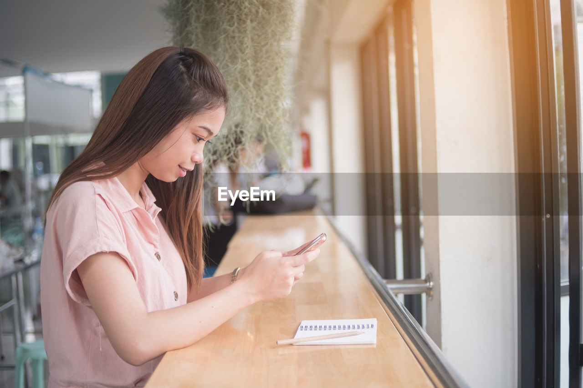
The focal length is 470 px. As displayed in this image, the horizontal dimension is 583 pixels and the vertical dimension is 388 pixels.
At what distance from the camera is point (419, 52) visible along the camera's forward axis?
162 centimetres

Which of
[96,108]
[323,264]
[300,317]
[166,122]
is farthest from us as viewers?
[96,108]

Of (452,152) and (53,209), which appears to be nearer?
(53,209)

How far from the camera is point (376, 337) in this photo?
3.32ft

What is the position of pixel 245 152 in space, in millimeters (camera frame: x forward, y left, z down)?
(1871, 184, -168)

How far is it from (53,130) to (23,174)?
57 centimetres

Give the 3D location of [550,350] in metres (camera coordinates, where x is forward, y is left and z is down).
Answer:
(1.39, -0.77, 0.47)

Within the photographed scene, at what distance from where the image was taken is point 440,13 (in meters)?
1.49

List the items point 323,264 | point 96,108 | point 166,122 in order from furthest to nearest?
point 96,108, point 323,264, point 166,122

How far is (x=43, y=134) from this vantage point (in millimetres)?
3529

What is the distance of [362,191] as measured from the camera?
3887 mm

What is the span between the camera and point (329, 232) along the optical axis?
2418 millimetres

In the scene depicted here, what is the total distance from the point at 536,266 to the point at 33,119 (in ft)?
10.8

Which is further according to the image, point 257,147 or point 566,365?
point 257,147

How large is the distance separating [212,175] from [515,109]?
111cm

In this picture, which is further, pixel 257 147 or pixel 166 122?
pixel 257 147

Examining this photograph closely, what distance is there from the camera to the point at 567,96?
49.0 inches

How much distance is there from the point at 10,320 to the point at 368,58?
3.51 metres

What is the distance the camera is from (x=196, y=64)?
1.04 meters

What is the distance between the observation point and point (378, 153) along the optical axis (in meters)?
3.53

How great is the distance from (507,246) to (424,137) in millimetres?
451

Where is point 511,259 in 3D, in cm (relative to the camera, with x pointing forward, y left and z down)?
(152, -72, 21)

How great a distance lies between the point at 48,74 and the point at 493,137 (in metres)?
2.78
